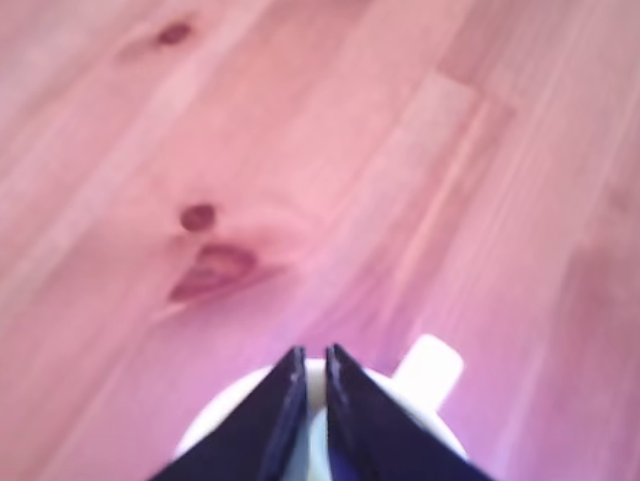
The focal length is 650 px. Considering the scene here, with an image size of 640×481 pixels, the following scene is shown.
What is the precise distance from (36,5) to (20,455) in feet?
0.734

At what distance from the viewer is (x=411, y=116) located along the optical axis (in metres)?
0.318

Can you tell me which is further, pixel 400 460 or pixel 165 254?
pixel 165 254

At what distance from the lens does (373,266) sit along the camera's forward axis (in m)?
0.281

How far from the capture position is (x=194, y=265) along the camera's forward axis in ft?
0.896

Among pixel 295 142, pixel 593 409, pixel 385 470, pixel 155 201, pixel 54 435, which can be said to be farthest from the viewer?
pixel 295 142

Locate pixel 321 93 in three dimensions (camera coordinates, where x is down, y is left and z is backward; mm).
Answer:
(-73, -1, -320)

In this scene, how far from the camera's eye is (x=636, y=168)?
0.316 m

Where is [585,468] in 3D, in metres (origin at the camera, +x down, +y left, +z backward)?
(0.085, -0.099, -0.252)

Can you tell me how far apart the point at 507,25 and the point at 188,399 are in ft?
0.827

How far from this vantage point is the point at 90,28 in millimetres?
324

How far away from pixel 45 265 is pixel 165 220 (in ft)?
0.172

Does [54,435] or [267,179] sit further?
[267,179]

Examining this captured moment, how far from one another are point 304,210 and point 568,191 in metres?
0.123

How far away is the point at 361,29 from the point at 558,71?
0.102 metres

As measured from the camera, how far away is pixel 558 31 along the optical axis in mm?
352

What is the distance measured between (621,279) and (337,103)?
0.492ft

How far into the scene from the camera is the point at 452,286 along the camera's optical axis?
28.0 centimetres

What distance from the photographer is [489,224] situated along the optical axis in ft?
0.968

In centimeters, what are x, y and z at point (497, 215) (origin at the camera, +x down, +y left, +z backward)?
(-1.1, -8.0, -29.7)

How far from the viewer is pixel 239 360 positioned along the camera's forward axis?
10.12 inches

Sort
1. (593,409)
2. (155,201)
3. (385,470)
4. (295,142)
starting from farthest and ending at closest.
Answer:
1. (295,142)
2. (155,201)
3. (593,409)
4. (385,470)
